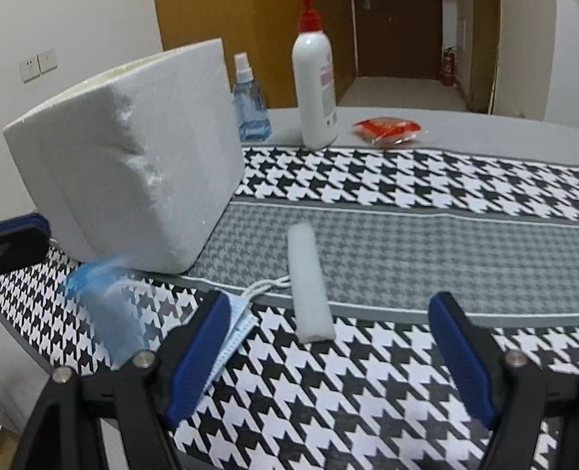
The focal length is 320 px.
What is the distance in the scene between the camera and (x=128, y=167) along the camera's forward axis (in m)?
0.186

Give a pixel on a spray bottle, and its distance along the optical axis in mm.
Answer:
[250,102], 409 mm

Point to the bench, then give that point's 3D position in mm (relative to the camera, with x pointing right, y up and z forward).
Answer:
(431, 232), at (117, 1, 244)

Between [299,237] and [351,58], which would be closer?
[299,237]

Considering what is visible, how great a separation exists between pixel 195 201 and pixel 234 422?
0.543 feet

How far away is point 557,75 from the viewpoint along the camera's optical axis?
2.544 feet

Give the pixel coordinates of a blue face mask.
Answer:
[236, 327]

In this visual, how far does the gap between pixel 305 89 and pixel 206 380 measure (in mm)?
332

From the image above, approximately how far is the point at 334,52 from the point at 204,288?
281.2cm

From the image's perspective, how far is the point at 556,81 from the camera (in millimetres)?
791

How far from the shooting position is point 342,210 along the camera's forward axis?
287mm

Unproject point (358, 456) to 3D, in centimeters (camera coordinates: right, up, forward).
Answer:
(3.1, -11.5, 13.1)

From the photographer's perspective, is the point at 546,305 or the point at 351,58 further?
the point at 351,58

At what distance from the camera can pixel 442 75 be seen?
9.724 ft

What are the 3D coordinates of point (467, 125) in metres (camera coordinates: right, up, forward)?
(0.261, 0.160, 0.393)

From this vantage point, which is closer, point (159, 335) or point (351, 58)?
point (159, 335)

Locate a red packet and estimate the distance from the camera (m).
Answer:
[388, 129], 0.358 m

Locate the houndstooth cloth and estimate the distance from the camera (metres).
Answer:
(379,376), 0.164 metres

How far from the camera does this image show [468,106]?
7.752ft

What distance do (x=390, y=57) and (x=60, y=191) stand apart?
386.7 cm

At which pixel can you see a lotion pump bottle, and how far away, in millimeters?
[313, 87], 337 millimeters

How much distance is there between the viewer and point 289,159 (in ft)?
1.254

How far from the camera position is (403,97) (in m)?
2.728
